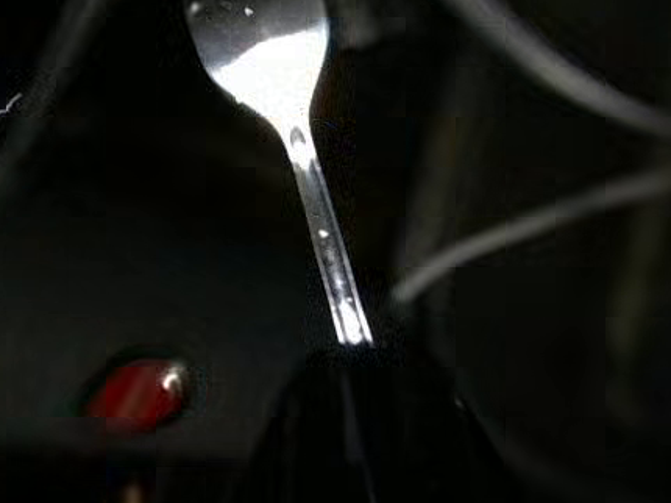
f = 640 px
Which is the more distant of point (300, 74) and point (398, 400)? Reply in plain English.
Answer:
In terms of distance to the camera, between point (300, 74) and point (398, 400) the larger belongs to point (300, 74).
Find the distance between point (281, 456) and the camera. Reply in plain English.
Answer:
From the lens, point (281, 456) is about 76 mm away.
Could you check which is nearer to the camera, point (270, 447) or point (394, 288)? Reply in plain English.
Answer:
From the camera's viewpoint, the closer of point (270, 447) and point (394, 288) is point (270, 447).
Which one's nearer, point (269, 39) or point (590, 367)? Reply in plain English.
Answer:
Of point (269, 39) and point (590, 367), nearest the camera position is point (269, 39).
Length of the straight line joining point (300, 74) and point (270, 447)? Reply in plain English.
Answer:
The Euclidean distance from point (300, 74) to point (270, 447) measures 78 mm.
